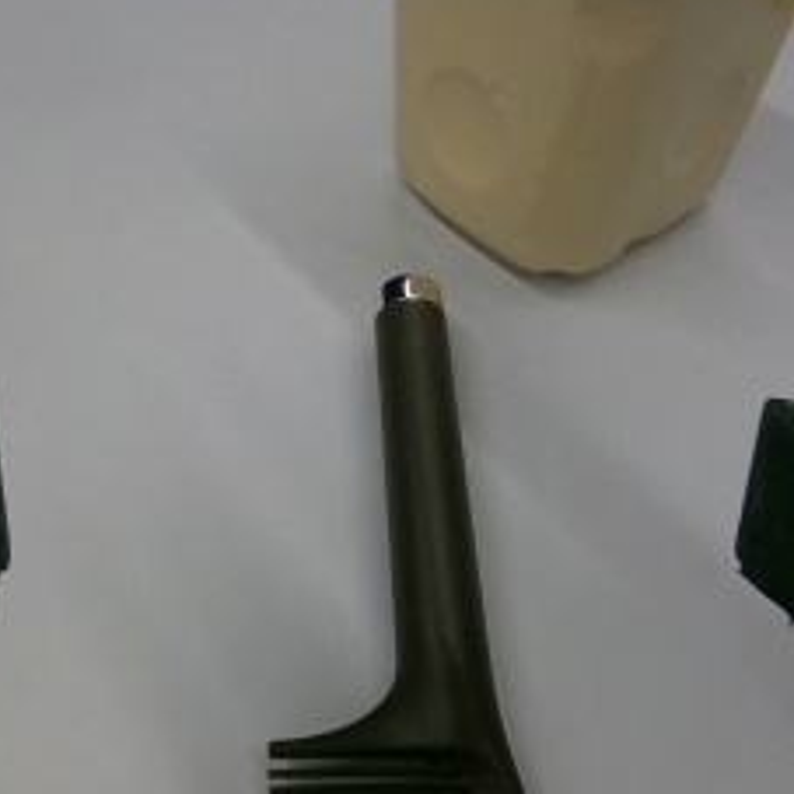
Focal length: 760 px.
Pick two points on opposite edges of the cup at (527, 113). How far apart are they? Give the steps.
Real span ≈ 9.5 cm
Edges: (397, 113), (750, 113)
Apparent span = 750 − 397 = 353 px
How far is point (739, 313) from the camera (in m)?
0.210
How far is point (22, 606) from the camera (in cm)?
17.5
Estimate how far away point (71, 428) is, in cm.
20.6
